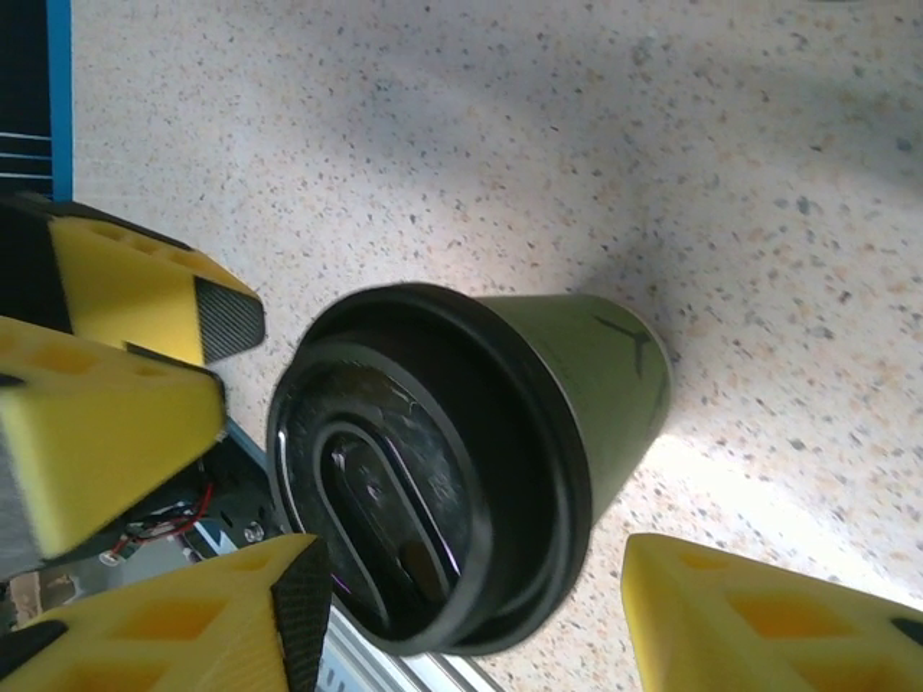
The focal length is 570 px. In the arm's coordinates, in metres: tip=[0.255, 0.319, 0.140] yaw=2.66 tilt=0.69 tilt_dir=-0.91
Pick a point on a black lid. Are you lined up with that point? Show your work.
Black lid: at (427, 450)
Where the gripper would land, going straight down: (517, 526)
Offset right in the image ≈ -0.018 m
Offset up in the image ≈ 0.012 m
Image right, in the arm's axes = (cos(yaw), sin(yaw)) = (cos(2.66), sin(2.66)) = (-0.886, 0.463)
Image up, in the arm's axes = (-sin(yaw), cos(yaw)) = (-0.463, -0.886)
Move = offset right · image right + offset up · image up = -0.018 · (-0.886, 0.463) + 0.012 · (-0.463, -0.886) = (0.010, -0.019) m
New position = tip + move = (0.255, 0.319) + (0.010, -0.019) = (0.265, 0.300) m
Distance to move = √(0.010² + (-0.019)²) = 0.021 m
Lined up (within 0.02 m)? 0.021 ≥ 0.02, so no
